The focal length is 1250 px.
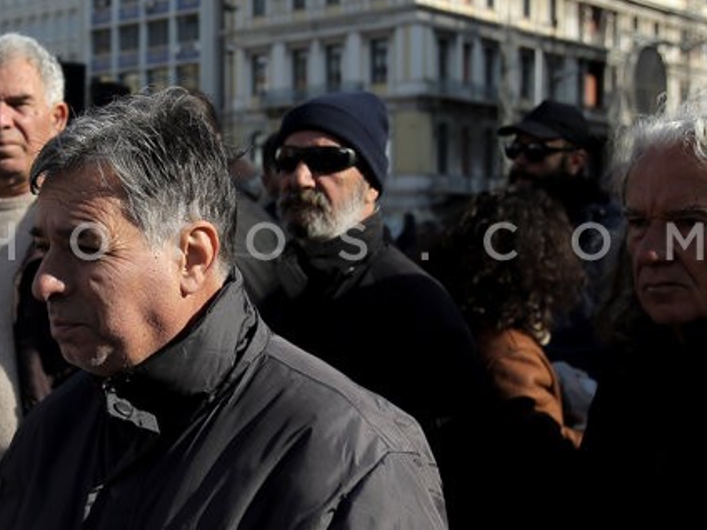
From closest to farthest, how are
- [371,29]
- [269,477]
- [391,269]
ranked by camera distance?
[269,477] → [391,269] → [371,29]

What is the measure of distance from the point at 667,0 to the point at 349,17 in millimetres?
18501

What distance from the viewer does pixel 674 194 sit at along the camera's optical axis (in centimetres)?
237

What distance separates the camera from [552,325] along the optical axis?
373cm

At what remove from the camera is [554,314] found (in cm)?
363

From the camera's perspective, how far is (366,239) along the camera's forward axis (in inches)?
137

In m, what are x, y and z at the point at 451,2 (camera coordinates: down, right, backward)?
(-12.32, 4.50, -59.51)

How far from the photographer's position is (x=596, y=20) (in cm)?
6605

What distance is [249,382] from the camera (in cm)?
189

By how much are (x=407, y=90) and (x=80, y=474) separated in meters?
56.3

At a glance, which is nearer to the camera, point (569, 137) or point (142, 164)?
point (142, 164)

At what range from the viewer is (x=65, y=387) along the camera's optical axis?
2155 millimetres

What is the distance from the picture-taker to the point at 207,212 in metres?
1.98

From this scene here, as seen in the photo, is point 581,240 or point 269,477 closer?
point 269,477

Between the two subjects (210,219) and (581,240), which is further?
(581,240)

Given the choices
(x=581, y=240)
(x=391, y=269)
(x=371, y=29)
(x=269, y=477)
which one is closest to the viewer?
(x=269, y=477)

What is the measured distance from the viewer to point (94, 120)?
6.43ft

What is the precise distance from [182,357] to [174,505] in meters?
0.22

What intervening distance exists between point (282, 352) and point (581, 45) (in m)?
64.2

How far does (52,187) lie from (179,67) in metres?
66.4

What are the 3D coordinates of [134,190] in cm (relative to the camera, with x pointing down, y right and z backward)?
(-11, -34, -190)

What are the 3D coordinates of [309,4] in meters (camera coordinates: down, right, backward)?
(-12.81, -2.17, -61.38)

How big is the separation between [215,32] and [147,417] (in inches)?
2551
